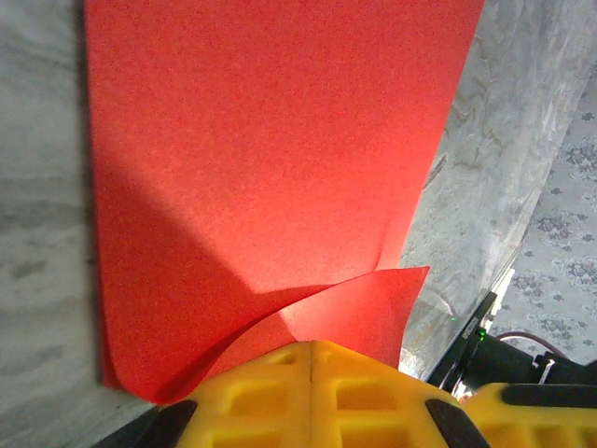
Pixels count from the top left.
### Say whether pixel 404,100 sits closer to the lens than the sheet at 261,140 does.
no

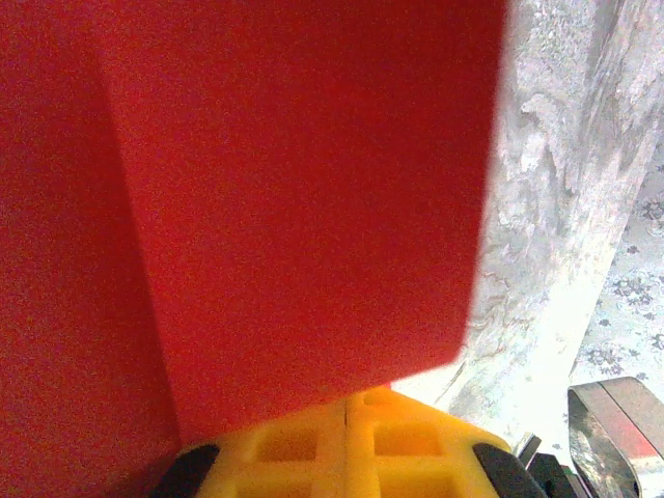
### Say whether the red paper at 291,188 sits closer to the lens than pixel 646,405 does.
yes

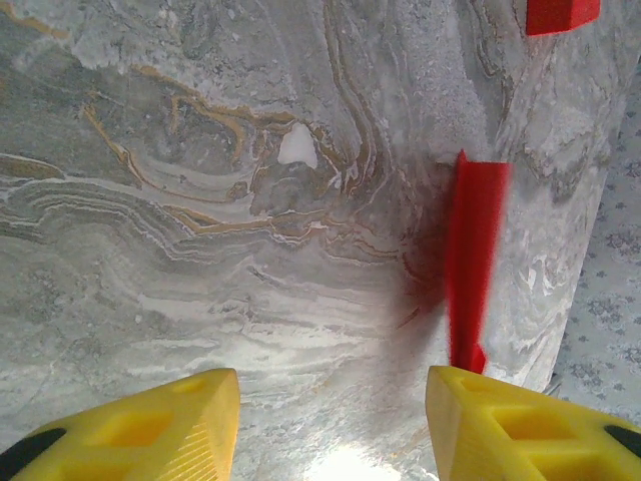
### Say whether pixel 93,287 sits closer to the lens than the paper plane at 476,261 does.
yes

